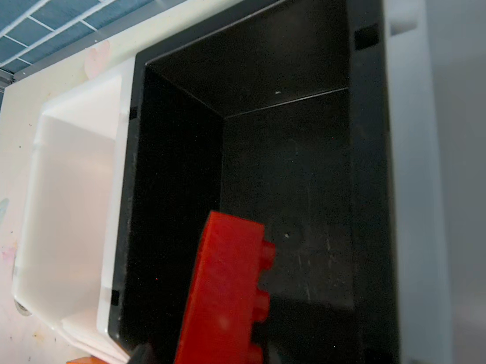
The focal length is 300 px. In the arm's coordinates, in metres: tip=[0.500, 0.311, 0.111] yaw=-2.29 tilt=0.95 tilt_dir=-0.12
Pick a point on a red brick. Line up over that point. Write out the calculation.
Red brick: pixel (223, 301)
Going straight down, the gripper lands at: (304, 322)
Offset right in the picture: about 0.017 m (measured in the arm's xy plane; from this camera angle, the point appears left of the landing spot)
Offset up in the picture: about 0.017 m
Picture right, in the arm's axes = (cos(yaw), sin(yaw)) = (cos(-2.29), sin(-2.29)) = (-0.659, -0.752)
Picture up, in the arm's axes = (-sin(yaw), cos(yaw)) = (0.752, -0.659)
Move = offset right * picture right + offset up * picture up = 0.017 * (-0.659, -0.752) + 0.017 * (0.752, -0.659) = (0.002, -0.024) m
New position = tip + move = (0.500, 0.311) + (0.002, -0.024) = (0.502, 0.287) m
Distance to move = sqrt(0.002^2 + (-0.024)^2) = 0.024 m
Lined up before moving (within 0.02 m)? 0.024 >= 0.02, so no
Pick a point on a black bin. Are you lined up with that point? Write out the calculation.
Black bin: pixel (277, 47)
Going straight down, the gripper lands at: (304, 322)
Offset right in the picture: about 0.017 m (measured in the arm's xy plane; from this camera angle, the point appears left of the landing spot)
Offset up in the picture: about 0.121 m
Picture right, in the arm's axes = (cos(yaw), sin(yaw)) = (cos(-2.29), sin(-2.29)) = (-0.659, -0.752)
Picture up, in the arm's axes = (-sin(yaw), cos(yaw)) = (0.752, -0.659)
Move = offset right * picture right + offset up * picture up = 0.017 * (-0.659, -0.752) + 0.121 * (0.752, -0.659) = (0.080, -0.093) m
New position = tip + move = (0.500, 0.311) + (0.080, -0.093) = (0.580, 0.218) m
Distance to move = sqrt(0.080^2 + (-0.093)^2) = 0.123 m
Lined up (within 0.02 m)? 0.123 >= 0.02, so no
